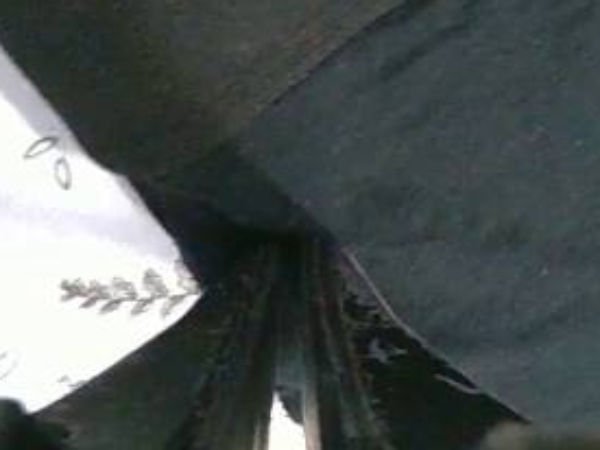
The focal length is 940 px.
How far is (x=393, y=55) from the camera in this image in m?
0.133

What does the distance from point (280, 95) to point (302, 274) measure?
3.2 cm

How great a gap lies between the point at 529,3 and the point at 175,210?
6.0 cm

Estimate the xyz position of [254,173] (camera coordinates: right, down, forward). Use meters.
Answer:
(-0.007, -0.008, 0.140)

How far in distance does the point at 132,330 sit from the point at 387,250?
0.044 m

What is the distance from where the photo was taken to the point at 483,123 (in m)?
0.147

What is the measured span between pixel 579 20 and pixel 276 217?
2.18 inches

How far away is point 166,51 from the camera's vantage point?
0.397 feet

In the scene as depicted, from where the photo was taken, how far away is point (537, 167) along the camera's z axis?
15.7 cm

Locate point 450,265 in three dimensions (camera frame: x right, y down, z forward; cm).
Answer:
(2.6, 0.7, 16.6)

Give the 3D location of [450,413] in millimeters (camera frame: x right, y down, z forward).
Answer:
(13, 16, 80)

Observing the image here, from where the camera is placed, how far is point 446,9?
13.2cm

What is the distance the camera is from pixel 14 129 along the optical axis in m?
0.124

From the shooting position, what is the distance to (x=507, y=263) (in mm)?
170

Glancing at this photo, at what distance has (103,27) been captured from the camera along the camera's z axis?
11.7 cm

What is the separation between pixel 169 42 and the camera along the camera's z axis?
0.395 feet
